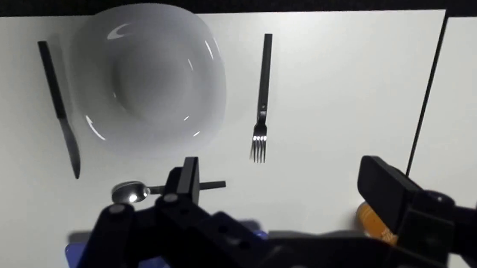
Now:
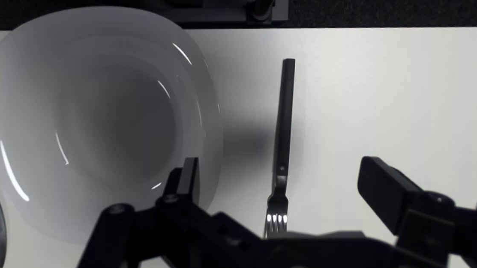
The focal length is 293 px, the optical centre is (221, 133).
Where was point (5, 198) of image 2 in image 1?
[78, 132]
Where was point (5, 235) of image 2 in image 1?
[79, 157]
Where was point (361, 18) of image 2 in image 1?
out of view
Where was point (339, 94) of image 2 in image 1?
[301, 57]
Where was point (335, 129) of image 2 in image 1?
[298, 80]
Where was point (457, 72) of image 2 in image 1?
[376, 41]
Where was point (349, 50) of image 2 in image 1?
[308, 27]
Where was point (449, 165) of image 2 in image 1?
[369, 102]
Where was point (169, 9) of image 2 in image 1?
out of view
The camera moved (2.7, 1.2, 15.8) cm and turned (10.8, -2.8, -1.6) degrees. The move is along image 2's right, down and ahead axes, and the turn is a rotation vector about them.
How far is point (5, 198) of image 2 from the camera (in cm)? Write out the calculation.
In image 1: (78, 132)
Lens distortion: small
With the camera's turn undone = (78, 132) rotated by (-10.8, 2.8, 1.6) degrees = (93, 183)
Shift in x = 93 - 5 = 88 px
Pixels from centre = 93 - 221 = -128 px
Depth = (focal length * move right - pixels from centre * move ahead) / shift = (293 * 2.7 - (-128) * 15.8) / 88 = (791.1 - (-2022.4)) / 88 = 2813.5 / 88 = 32.0 cm
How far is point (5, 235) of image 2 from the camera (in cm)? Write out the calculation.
In image 1: (79, 157)
Lens distortion: small
With the camera's turn undone = (79, 157) rotated by (-10.8, 2.8, 1.6) degrees = (91, 209)
Shift in x = 91 - 5 = 86 px
Pixels from centre = 91 - 221 = -130 px
Depth = (focal length * move right - pixels from centre * move ahead) / shift = (293 * 2.7 - (-130) * 15.8) / 86 = (791.1 - (-2054)) / 86 = 2845.1 / 86 = 33.1 cm
